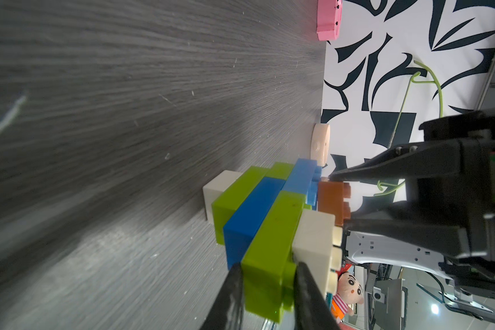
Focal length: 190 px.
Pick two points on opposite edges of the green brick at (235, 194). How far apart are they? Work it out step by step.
Actual size ≈ 5.7 cm
Endpoints: (215, 229), (252, 166)
Size in pixels = √((252 − 215)² + (229 − 166)²) = 73 px
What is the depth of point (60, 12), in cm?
6.5
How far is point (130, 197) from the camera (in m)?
0.096
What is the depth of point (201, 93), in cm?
12.9
